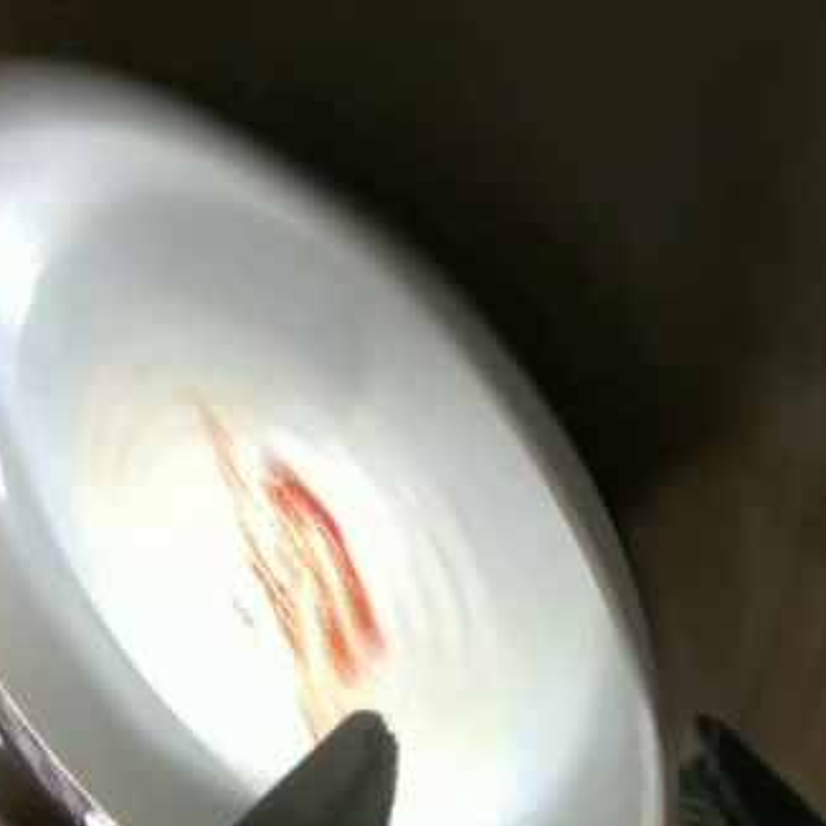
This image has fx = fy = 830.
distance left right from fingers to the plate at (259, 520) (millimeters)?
left: 54 mm

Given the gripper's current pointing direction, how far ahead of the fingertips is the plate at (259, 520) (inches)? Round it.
approx. 3 in

